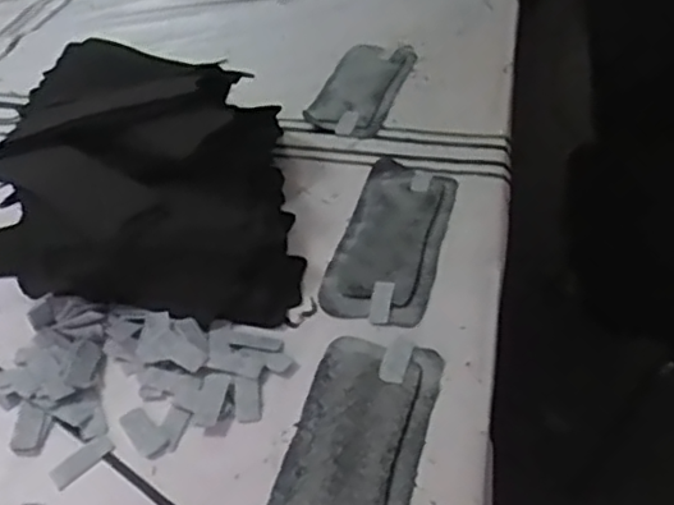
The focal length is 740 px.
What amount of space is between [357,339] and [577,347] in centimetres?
96.2

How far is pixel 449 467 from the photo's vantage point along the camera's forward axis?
54.9 cm

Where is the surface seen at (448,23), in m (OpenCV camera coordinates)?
(0.176, -0.363, 1.164)

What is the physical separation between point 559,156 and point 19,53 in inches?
42.19

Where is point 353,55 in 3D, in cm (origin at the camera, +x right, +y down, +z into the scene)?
(2.5, -28.9, 108.7)

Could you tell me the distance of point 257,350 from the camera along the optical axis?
0.65m

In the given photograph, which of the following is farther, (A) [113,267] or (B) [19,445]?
(A) [113,267]

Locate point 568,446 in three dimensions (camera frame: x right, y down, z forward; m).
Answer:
(0.491, 0.413, 1.546)

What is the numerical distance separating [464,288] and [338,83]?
0.43m

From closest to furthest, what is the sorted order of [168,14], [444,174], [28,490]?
[28,490], [444,174], [168,14]

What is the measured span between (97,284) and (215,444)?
196 millimetres

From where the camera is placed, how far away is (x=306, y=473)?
0.56 metres

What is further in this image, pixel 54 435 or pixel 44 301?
pixel 44 301

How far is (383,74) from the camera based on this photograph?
3.388ft

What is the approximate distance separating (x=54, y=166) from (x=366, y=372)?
0.35 metres

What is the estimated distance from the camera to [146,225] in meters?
0.68

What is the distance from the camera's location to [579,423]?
1.53 m

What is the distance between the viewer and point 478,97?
103.8cm

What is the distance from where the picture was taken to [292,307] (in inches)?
27.03

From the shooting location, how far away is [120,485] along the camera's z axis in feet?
1.83

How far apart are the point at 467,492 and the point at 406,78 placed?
642 millimetres

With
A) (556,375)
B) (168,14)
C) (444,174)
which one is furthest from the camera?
(556,375)

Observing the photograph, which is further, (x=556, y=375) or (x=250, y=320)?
(x=556, y=375)
